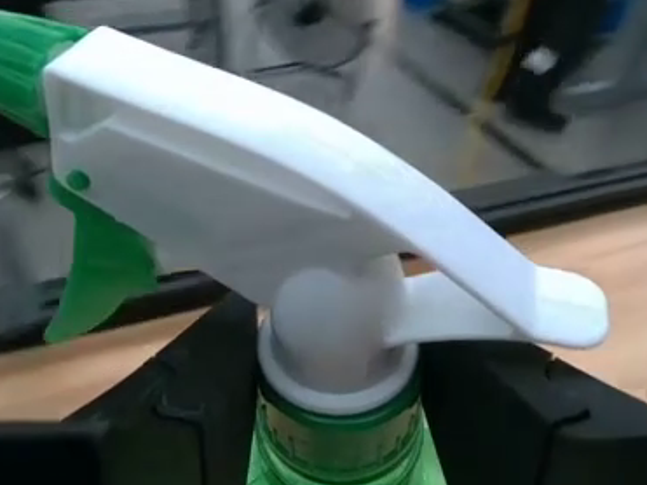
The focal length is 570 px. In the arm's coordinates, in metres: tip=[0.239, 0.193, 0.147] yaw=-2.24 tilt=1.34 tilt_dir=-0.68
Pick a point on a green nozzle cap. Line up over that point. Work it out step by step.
Green nozzle cap: pixel (9, 42)
Going straight down, the gripper lands: below the image
Error right in the image ~ -0.050 m
Error up in the image ~ -0.005 m (as if seen from straight overhead; perspective puts the point's pixel above the landing spot)
Image right, in the arm's axes = (cos(yaw), sin(yaw)) = (cos(-2.24), sin(-2.24)) = (-0.620, -0.784)
Image up, in the arm's axes = (-sin(yaw), cos(yaw)) = (0.784, -0.620)
Move = error right * image right + error up * image up = -0.050 * (-0.620, -0.784) + (-0.005) * (0.784, -0.620) = (0.027, 0.042) m
New position = tip + move = (0.239, 0.193) + (0.027, 0.042) = (0.266, 0.235) m
Distance to move = sqrt(0.027**2 + 0.042**2) = 0.050 m
Lined up before moving (within 0.02 m)? 0.050 >= 0.02, so no
